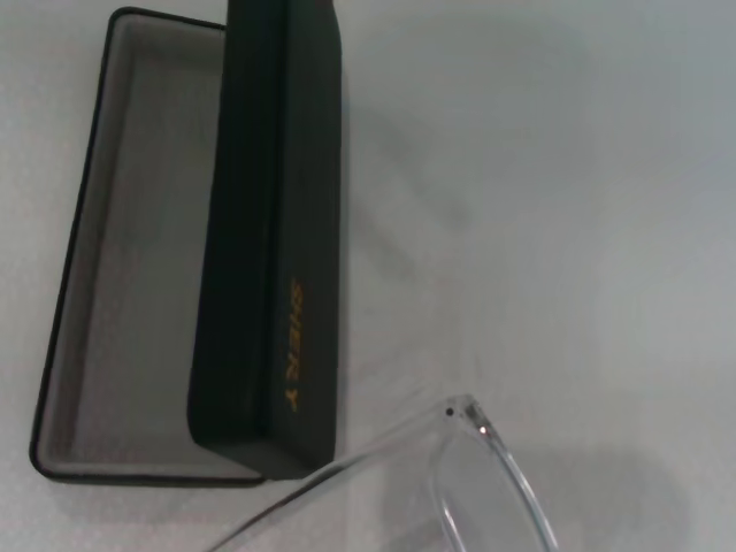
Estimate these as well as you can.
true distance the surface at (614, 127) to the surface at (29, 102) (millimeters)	264
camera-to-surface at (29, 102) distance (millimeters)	299
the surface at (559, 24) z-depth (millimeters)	348
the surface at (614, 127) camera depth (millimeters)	335
